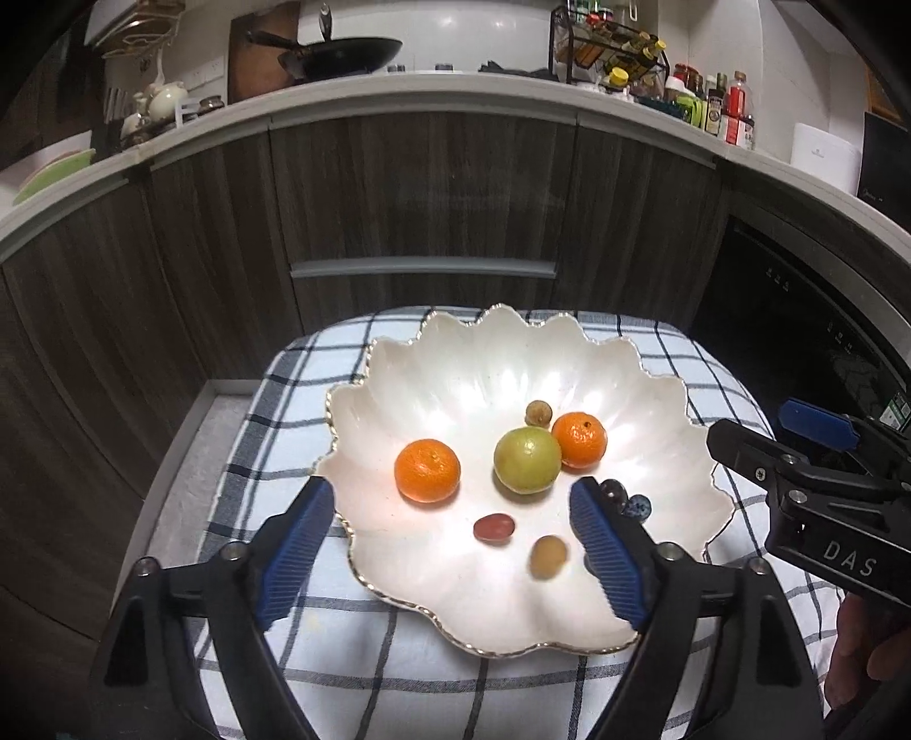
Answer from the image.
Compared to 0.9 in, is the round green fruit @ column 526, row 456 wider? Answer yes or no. yes
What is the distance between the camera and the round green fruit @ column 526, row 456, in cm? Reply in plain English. From the viewpoint of this photo, the round green fruit @ column 526, row 456 is 21.8 cm away.
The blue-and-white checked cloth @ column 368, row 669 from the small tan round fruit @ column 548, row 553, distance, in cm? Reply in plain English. The distance from the blue-and-white checked cloth @ column 368, row 669 to the small tan round fruit @ column 548, row 553 is 13.2 cm.
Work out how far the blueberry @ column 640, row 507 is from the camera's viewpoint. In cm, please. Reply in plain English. The z-distance from the camera to the blueberry @ column 640, row 507 is 21.3 cm.
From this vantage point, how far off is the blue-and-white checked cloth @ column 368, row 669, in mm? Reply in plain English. Seen from the camera, the blue-and-white checked cloth @ column 368, row 669 lies at a depth of 151 mm.
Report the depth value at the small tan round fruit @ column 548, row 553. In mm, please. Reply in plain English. The small tan round fruit @ column 548, row 553 has a depth from the camera of 195 mm.
